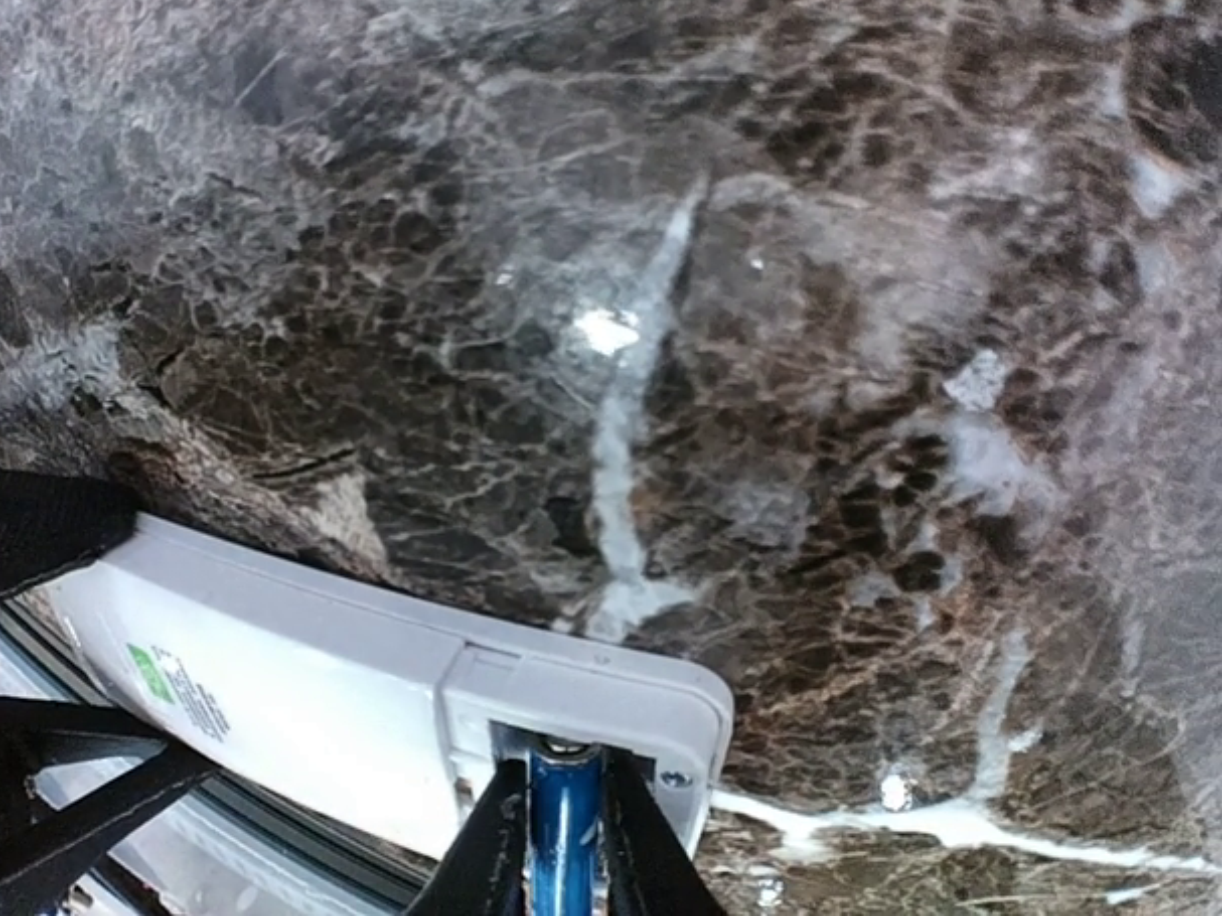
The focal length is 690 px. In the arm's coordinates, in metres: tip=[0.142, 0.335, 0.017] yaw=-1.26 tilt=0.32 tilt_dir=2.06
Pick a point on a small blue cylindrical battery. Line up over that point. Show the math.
Small blue cylindrical battery: at (562, 770)
Where the gripper would land: (565, 783)
Gap right in the picture ≈ 0.001 m
Gap up in the picture ≈ 0.013 m
Picture right, in the arm's axes = (cos(yaw), sin(yaw)) = (cos(-1.26), sin(-1.26)) = (0.306, -0.952)
Picture up, in the arm's axes = (-sin(yaw), cos(yaw)) = (0.952, 0.306)
Move = gap right × picture right + gap up × picture up = 0.001 × (0.306, -0.952) + 0.013 × (0.952, 0.306) = (0.013, 0.003) m
Target = tip + move = (0.142, 0.335) + (0.013, 0.003) = (0.155, 0.338) m
Distance to move = √(0.013² + 0.003²) = 0.013 m
Lined up already (within 0.02 m)? 0.013 < 0.02, so yes
